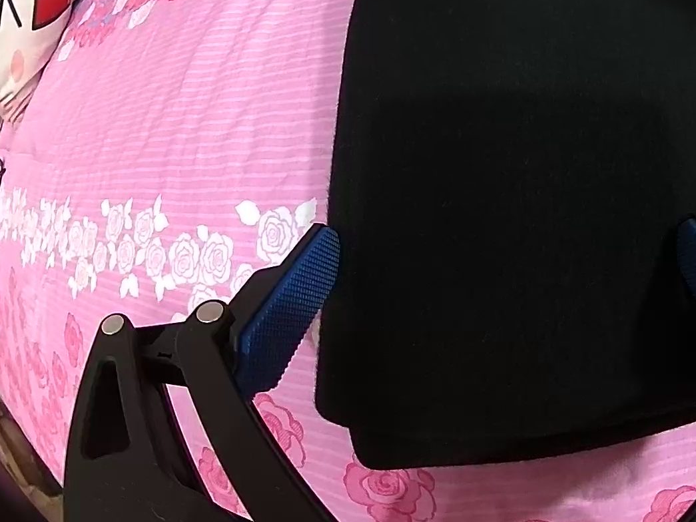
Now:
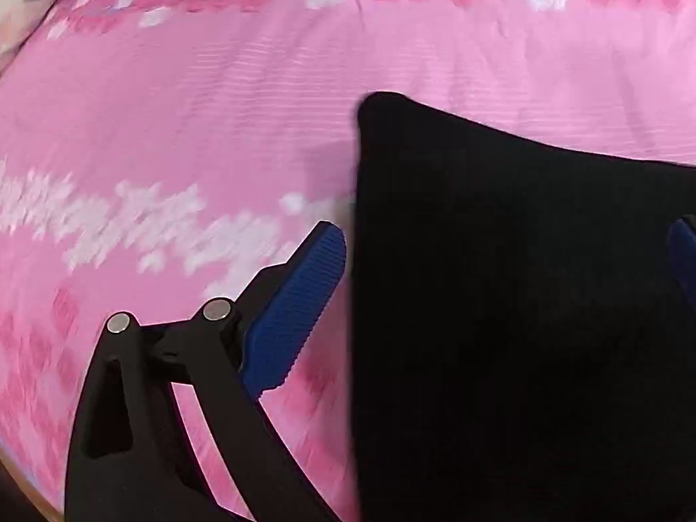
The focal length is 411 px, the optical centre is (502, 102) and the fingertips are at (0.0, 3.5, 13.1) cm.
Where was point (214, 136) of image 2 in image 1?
[178, 136]
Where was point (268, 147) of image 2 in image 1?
[225, 141]
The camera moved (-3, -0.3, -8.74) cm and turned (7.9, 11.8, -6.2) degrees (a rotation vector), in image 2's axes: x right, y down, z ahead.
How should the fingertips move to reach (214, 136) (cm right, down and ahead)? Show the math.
Same point in image 1: (178, 136)
Lens distortion: too large to triangulate
Estimated depth ~ 22.7 cm
Right of the camera ~ -19.5 cm
Down from the camera ~ 2.3 cm
Offset = (right, down, depth) - fingertips = (-19.5, 2.3, 22.7) - (0.0, 3.5, 13.1) = (-19.5, -1.2, 9.6) cm
Between the fingers? no
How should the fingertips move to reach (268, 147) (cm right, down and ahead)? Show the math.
Same point in image 1: (225, 141)
Lens distortion: too large to triangulate
Estimated depth ~ 22.9 cm
Right of the camera ~ -14.9 cm
Down from the camera ~ 2.8 cm
Offset = (right, down, depth) - fingertips = (-14.9, 2.8, 22.9) - (0.0, 3.5, 13.1) = (-14.9, -0.7, 9.8) cm
Between the fingers? no
